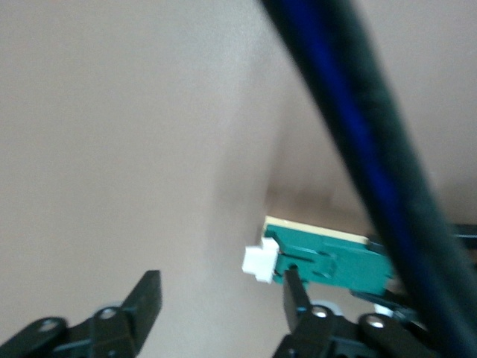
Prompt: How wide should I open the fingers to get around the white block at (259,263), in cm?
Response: 2.9

